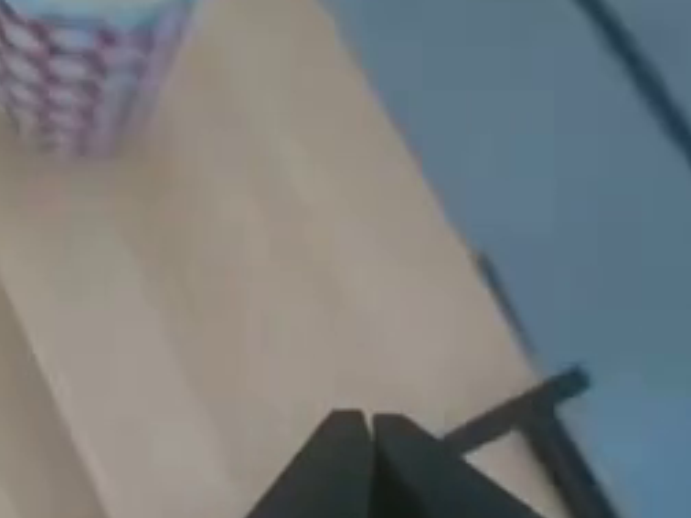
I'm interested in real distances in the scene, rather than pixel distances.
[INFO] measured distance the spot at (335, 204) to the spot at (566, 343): 1251 millimeters
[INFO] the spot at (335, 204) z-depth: 407 millimeters
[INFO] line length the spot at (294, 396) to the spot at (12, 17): 177 millimeters
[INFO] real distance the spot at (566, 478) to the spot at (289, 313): 141 millimeters
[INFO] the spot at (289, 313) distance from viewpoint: 379 millimeters
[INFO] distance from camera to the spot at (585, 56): 1869 millimeters
